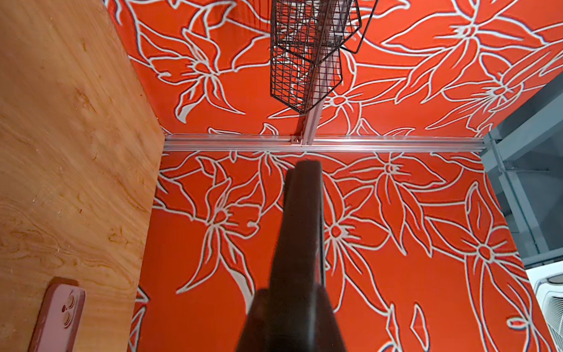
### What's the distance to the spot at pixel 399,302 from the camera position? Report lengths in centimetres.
About 78.4 cm

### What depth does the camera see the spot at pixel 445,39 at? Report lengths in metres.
About 0.584 m

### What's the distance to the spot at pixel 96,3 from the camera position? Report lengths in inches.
About 17.2 in

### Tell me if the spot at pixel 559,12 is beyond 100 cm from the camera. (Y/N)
N

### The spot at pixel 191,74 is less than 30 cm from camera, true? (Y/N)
N

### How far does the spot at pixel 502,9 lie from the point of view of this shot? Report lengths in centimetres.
About 52.3 cm

